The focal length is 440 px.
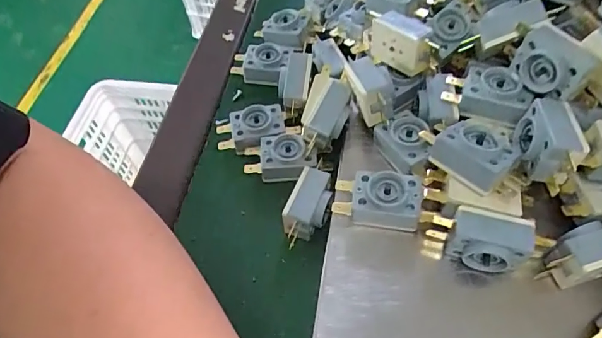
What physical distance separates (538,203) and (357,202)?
110 millimetres

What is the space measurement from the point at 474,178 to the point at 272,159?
12.4 cm

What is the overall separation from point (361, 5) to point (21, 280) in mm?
275

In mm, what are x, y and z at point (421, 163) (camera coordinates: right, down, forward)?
(68, -3, 248)

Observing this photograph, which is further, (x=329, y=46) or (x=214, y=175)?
(x=329, y=46)

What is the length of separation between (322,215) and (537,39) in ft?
0.50

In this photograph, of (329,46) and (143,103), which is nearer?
(329,46)

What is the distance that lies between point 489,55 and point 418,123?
0.201 ft

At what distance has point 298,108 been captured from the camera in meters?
0.32

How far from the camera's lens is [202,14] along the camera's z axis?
149.6 centimetres

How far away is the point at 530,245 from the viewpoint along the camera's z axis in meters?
0.21

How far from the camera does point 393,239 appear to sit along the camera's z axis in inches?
9.67

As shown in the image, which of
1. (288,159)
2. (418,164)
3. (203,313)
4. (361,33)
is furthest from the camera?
(361,33)

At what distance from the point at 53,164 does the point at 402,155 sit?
0.19 m

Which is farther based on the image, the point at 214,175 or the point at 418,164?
the point at 214,175

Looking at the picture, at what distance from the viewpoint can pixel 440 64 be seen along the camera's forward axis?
0.29 meters

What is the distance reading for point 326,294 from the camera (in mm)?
230

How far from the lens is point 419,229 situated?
24.1 centimetres

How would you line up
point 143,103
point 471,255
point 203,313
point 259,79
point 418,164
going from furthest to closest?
1. point 143,103
2. point 259,79
3. point 418,164
4. point 471,255
5. point 203,313

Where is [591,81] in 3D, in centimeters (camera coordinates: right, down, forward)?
(15.4, -4.6, 23.1)

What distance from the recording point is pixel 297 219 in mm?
252

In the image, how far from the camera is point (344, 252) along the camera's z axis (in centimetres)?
24.3

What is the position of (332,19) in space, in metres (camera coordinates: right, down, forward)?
(0.026, -0.124, 0.361)
